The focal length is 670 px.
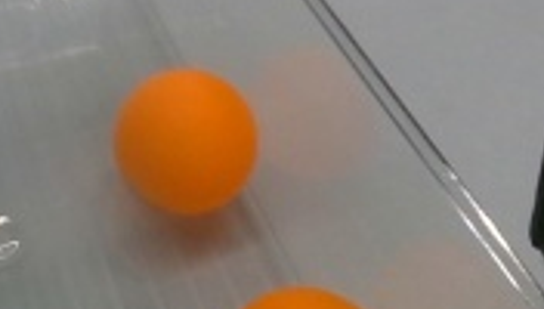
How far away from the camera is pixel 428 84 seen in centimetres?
26.2

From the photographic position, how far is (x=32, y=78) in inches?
8.66

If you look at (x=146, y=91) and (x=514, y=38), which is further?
(x=514, y=38)

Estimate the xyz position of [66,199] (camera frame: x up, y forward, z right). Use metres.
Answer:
(-0.014, 0.198, -0.062)

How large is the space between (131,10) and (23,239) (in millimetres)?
102

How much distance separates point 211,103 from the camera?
0.589ft

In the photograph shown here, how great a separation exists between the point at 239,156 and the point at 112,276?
50 millimetres

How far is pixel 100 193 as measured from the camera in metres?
0.20

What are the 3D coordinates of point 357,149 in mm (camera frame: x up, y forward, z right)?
(2, 235, 27)

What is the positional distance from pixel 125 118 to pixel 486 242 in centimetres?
9.7

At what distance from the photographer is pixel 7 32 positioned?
8.98 inches

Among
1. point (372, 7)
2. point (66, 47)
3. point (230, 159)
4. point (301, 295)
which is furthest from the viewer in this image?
point (372, 7)

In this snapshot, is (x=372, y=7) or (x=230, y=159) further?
(x=372, y=7)

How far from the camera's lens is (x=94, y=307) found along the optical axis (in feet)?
0.60

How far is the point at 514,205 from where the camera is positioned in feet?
0.78

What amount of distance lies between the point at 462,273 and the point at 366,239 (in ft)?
0.10

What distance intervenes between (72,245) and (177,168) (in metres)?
0.04

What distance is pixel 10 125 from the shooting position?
0.21 m

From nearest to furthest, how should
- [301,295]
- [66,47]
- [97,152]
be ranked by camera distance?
[301,295], [97,152], [66,47]

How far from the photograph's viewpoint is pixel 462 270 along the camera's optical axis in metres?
0.22

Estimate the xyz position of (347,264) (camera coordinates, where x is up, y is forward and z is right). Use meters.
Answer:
(-0.032, 0.209, 0.021)

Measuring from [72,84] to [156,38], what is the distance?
3.8cm

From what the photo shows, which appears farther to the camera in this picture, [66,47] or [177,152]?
[66,47]
